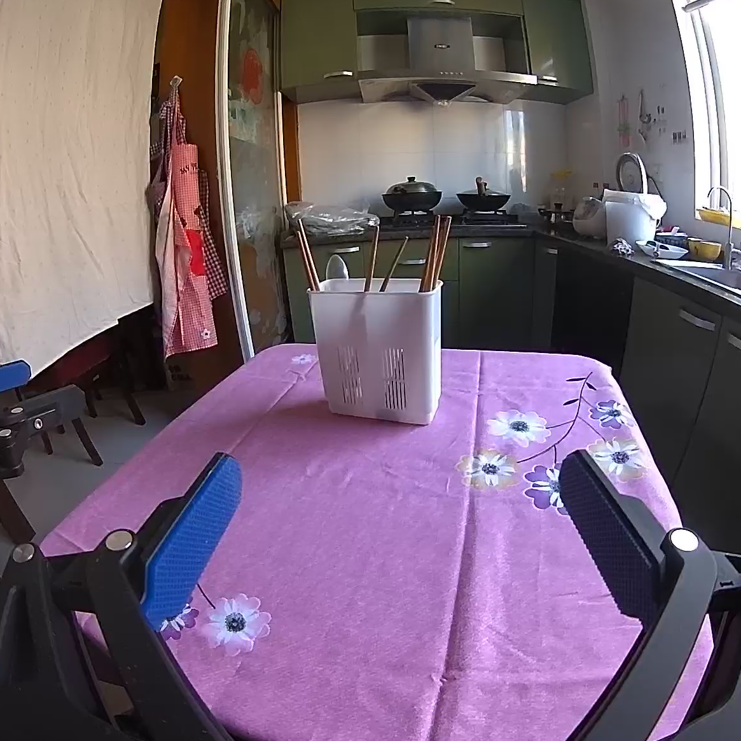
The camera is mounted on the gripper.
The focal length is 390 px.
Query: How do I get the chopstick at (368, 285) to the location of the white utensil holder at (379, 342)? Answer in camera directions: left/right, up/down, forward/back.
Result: Right: 1.1 centimetres, down: 6.1 centimetres, forward: 0.8 centimetres
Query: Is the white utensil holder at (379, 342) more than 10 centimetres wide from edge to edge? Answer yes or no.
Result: Yes
